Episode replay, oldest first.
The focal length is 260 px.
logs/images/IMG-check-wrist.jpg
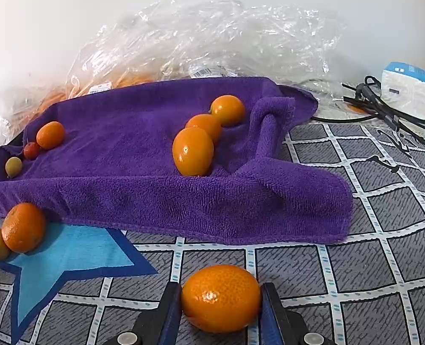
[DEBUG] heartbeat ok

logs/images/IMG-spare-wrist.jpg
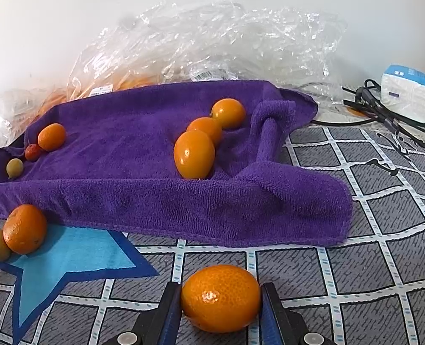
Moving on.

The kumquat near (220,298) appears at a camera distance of 0.094m.
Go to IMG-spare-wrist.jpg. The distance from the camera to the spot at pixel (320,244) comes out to 0.140m.
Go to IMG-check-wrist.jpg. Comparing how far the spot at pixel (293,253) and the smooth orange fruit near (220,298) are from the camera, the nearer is the smooth orange fruit near (220,298).
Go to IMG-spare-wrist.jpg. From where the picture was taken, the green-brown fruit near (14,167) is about 0.251m away.
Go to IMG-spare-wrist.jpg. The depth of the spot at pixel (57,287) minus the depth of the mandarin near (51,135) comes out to -0.148m.
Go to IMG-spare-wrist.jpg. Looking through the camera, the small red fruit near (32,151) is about 0.276m away.
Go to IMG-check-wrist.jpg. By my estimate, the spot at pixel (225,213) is 0.144m from the camera.
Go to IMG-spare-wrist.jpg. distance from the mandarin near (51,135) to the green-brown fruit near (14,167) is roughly 0.062m
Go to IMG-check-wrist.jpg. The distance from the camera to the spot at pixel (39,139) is 0.281m.
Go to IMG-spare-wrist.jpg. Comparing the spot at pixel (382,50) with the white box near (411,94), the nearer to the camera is the white box near (411,94).
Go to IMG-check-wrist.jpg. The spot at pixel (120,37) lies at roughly 0.382m from the camera.
